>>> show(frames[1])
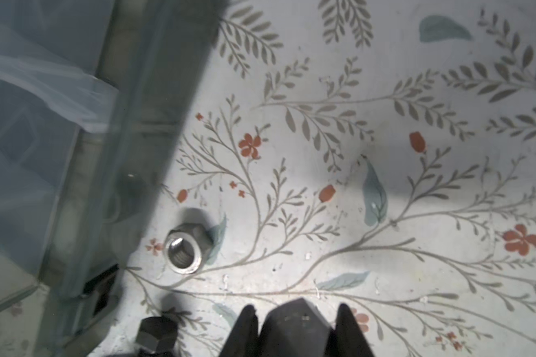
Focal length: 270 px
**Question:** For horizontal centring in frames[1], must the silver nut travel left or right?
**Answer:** right

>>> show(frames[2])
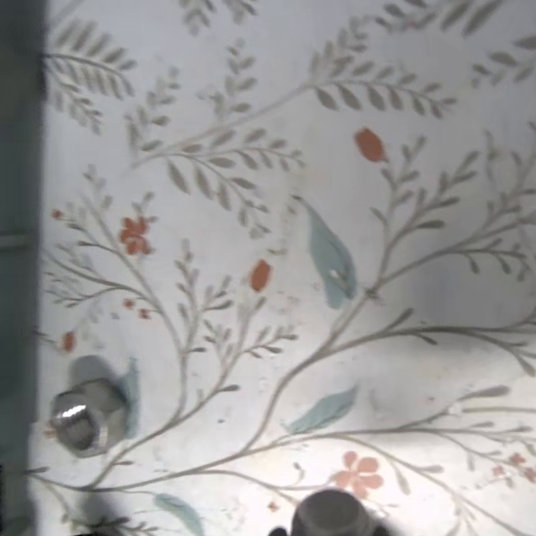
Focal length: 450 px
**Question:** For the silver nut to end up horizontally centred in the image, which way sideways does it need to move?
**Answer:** right

